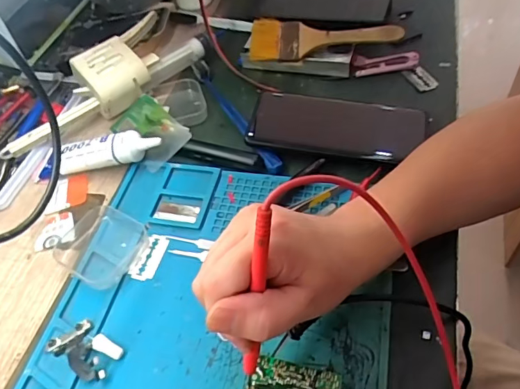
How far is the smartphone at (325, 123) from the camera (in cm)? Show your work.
Edges: (252, 117), (425, 138)
True size parallel to the image plane ≈ 16.5 cm
Apparent size = sqrt((425 - 252)^2 + (138 - 117)^2) = 174 px
Focal length ≈ 460 px
Distance from the camera = focal length * true size / apparent size = 460 * 16.5 / 174 = 43.6 cm
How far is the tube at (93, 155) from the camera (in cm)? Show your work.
Edges: (44, 164), (161, 141)
True size parallel to the image plane ≈ 11.4 cm
Apparent size = sqrt((161 - 44)^2 + (164 - 141)^2) = 119 px
Distance from the camera = focal length * true size / apparent size = 460 * 11.4 / 119 = 44.1 cm
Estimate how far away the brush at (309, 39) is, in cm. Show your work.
Edges: (250, 37), (403, 37)
True size parallel to the image plane ≈ 16.9 cm
Apparent size = 403 - 250 = 153 px
Distance from the camera = focal length * true size / apparent size = 460 * 16.9 / 153 = 50.8 cm
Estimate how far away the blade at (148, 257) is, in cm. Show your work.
Edges: (162, 235), (137, 280)
True size parallel to the image plane ≈ 4.2 cm
Apparent size = sqrt((162 - 137)^2 + (280 - 235)^2) = 51 px
Distance from the camera = focal length * true size / apparent size = 460 * 4.2 / 51 = 37.9 cm
